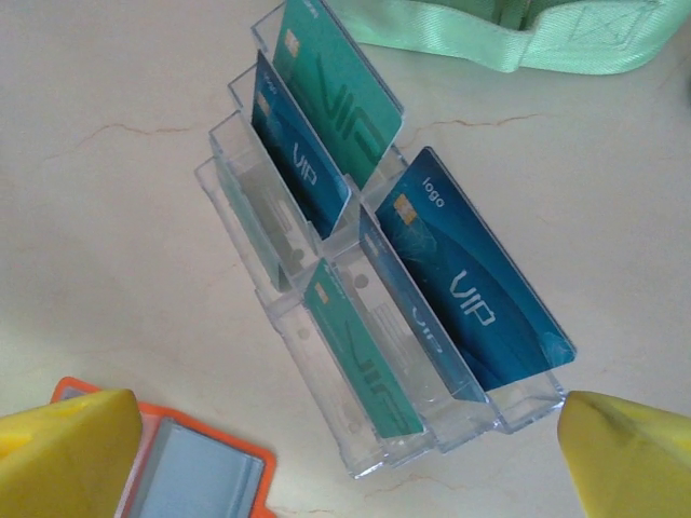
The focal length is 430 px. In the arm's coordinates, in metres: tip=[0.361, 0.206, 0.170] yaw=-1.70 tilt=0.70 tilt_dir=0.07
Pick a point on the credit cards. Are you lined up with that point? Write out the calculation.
Credit cards: at (475, 285)
Where the gripper would land if lowered straight down: (384, 383)
Gap right in the picture ≈ 0.036 m
Gap up in the picture ≈ 0.036 m
Picture right, in the arm's axes = (cos(yaw), sin(yaw)) = (cos(-1.70), sin(-1.70)) = (-0.129, -0.992)
Picture up, in the arm's axes = (-sin(yaw), cos(yaw)) = (0.992, -0.129)
Move = gap right × picture right + gap up × picture up = 0.036 × (-0.129, -0.992) + 0.036 × (0.992, -0.129) = (0.031, -0.040) m
New position = tip + move = (0.361, 0.206) + (0.031, -0.040) = (0.392, 0.166) m
Distance to move = √(0.031² + (-0.040)²) = 0.051 m
Lined up (within 0.02 m)? 0.051 ≥ 0.02, so no
